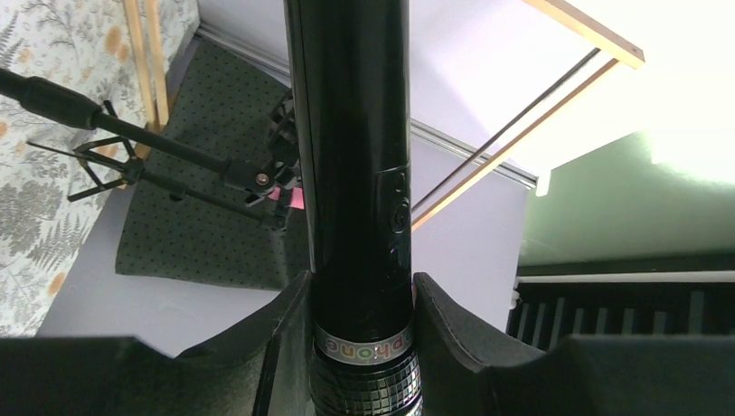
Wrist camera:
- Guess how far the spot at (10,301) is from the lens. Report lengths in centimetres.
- 54.0 cm
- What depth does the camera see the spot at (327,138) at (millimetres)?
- 105 mm
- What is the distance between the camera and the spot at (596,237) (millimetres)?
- 1619 mm
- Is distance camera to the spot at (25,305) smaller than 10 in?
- no
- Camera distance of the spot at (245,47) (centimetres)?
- 89.1 cm
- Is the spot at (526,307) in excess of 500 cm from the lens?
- no
